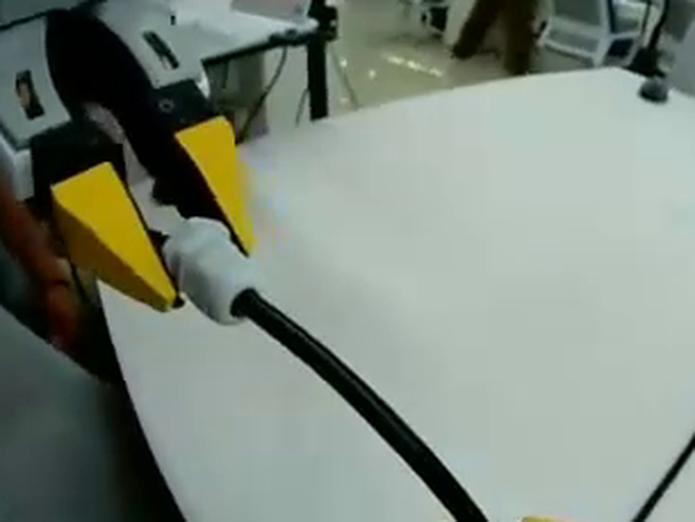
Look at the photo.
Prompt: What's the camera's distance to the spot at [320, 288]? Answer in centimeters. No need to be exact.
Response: Approximately 41 cm.

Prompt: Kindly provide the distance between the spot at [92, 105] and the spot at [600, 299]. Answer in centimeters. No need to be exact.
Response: Approximately 39 cm.

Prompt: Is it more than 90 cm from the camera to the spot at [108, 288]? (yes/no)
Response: No.

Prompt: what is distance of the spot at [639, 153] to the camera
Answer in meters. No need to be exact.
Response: Approximately 0.62 m.

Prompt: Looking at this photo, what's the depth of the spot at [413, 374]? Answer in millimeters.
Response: Approximately 328 mm.

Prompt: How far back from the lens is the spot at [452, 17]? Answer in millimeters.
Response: Approximately 3796 mm.

